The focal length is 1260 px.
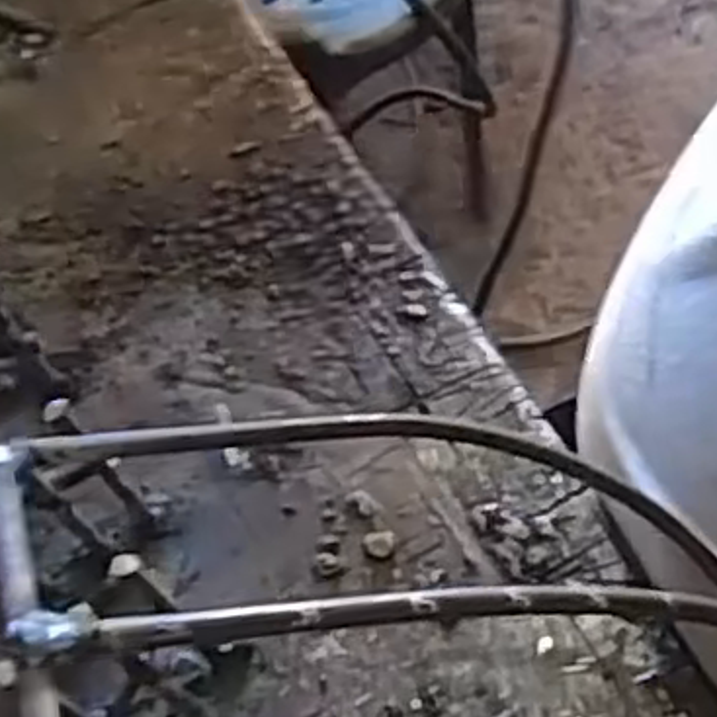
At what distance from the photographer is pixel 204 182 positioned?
44.2 centimetres

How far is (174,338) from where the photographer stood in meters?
0.416

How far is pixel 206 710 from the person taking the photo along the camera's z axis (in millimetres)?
352

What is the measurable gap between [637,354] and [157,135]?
0.667ft

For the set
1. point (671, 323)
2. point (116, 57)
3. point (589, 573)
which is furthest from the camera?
point (116, 57)

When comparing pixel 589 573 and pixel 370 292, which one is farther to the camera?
pixel 370 292

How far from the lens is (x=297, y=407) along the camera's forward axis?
40.0 cm

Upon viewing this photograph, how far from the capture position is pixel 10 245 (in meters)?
0.436

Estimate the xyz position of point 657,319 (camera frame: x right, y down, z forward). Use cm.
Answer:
(7.8, -1.0, 32.8)

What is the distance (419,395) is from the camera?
0.398m

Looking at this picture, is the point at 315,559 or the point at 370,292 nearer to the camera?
the point at 315,559

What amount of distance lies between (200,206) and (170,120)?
40 mm

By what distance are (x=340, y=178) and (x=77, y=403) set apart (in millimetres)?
118

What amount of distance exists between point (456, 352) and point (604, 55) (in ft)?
4.399

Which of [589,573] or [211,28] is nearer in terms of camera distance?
[589,573]

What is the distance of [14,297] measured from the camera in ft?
1.396

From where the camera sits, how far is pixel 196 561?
37.7 cm

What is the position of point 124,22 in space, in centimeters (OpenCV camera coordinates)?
(-8.7, -12.4, 47.9)

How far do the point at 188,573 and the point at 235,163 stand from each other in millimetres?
150

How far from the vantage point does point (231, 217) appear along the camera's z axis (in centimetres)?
43.4

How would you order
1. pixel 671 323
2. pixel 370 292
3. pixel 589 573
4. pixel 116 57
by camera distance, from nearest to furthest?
pixel 671 323 → pixel 589 573 → pixel 370 292 → pixel 116 57

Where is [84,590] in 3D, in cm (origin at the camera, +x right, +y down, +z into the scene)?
(-8.1, 6.9, 37.1)

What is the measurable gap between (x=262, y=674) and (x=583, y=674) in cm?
9.2
